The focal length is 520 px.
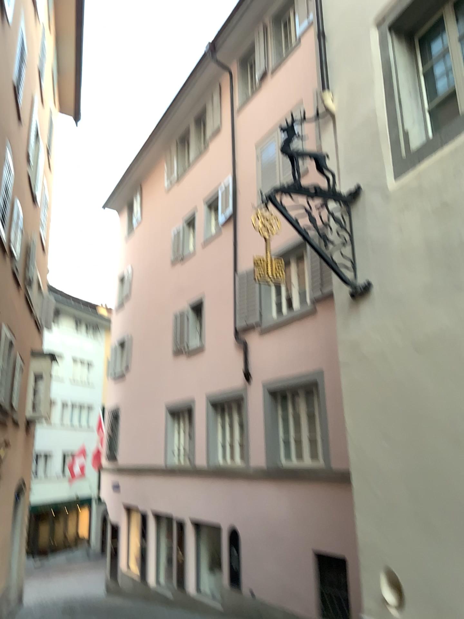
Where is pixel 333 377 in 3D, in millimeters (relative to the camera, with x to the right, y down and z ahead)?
(930, 642, 4770)

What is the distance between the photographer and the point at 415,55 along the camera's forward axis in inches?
168

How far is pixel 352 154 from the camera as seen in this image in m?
4.66

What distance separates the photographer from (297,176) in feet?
15.5

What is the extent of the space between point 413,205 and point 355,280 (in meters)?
0.85

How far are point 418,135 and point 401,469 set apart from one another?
2583 millimetres

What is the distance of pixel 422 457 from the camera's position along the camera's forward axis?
361cm

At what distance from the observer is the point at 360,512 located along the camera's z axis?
424 cm

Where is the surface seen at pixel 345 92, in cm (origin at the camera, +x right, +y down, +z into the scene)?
(105, -201, 480)

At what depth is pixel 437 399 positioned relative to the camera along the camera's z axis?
139 inches

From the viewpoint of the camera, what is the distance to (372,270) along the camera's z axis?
14.1ft

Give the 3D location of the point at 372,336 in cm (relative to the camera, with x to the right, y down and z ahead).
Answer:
(114, 23, 424)

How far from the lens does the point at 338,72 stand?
4.89m

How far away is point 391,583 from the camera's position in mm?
3805

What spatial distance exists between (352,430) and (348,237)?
1.70 metres
